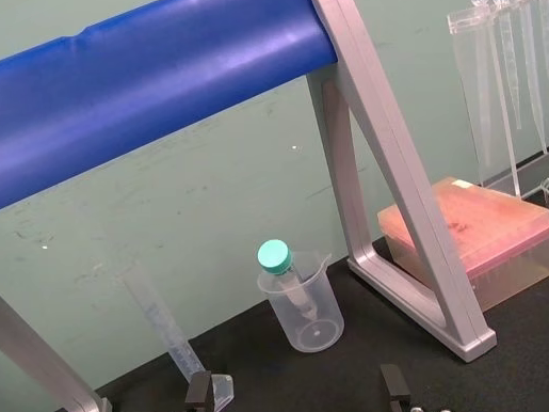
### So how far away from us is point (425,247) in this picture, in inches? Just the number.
10.0

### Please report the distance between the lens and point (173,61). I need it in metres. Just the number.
0.246

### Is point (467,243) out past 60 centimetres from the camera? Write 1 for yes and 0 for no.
0

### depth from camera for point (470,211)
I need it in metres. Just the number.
0.317

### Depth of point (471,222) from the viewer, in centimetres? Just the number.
30.4

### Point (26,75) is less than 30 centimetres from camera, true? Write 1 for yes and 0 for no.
1

